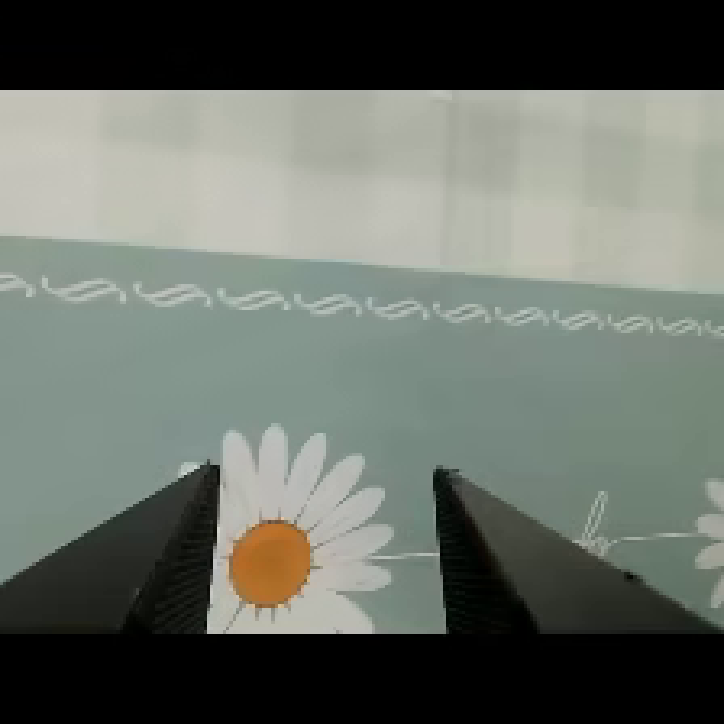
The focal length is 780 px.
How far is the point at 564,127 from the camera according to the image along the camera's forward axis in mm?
385

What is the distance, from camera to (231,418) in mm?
327

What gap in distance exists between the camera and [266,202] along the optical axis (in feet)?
1.082

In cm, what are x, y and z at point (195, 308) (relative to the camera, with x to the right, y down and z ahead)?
(-5.8, -2.7, 32.0)

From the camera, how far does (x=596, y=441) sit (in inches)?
15.79

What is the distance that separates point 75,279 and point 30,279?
0.016 meters

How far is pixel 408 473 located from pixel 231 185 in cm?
15.1

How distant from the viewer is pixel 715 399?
1.414 feet

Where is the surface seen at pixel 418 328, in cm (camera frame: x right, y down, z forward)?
(3.7, -2.2, 36.0)

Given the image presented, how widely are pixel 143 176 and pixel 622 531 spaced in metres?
0.297

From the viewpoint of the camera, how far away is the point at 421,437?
36.3 centimetres

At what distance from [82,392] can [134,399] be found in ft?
0.066

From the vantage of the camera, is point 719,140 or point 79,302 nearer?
point 79,302

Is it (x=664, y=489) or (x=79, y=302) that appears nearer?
(x=79, y=302)

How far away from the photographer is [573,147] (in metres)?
0.388

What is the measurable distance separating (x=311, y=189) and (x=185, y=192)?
55mm

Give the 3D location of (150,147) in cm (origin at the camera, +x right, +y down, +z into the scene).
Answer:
(-7.5, -9.1, 31.1)

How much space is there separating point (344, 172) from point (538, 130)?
0.106m

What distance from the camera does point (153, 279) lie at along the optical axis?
31.3cm

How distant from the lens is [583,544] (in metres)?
0.401
